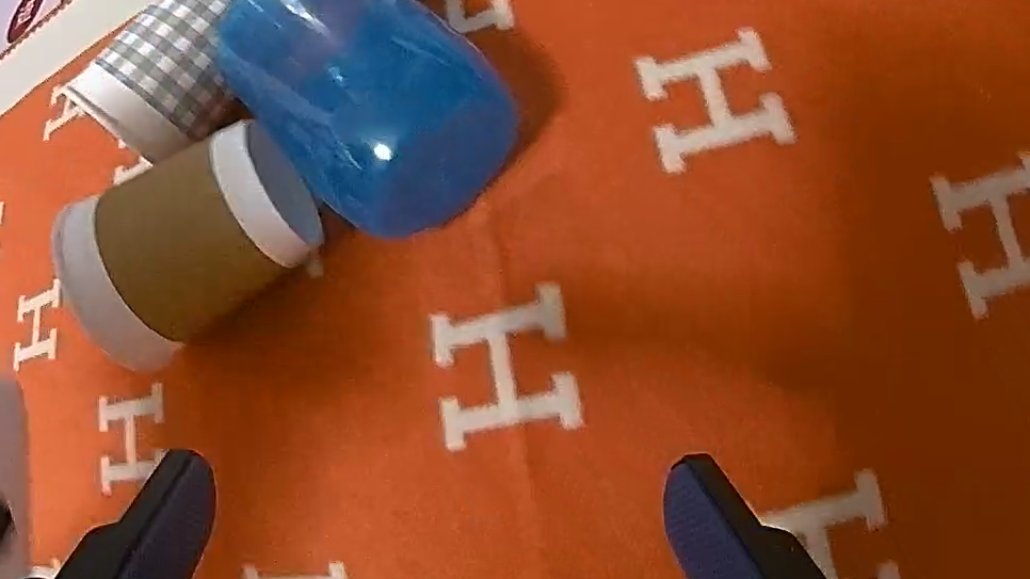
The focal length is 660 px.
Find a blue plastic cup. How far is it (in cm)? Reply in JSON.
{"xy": [393, 117], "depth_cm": 18.6}
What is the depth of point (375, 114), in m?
0.188
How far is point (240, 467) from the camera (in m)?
0.241
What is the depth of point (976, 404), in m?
0.143
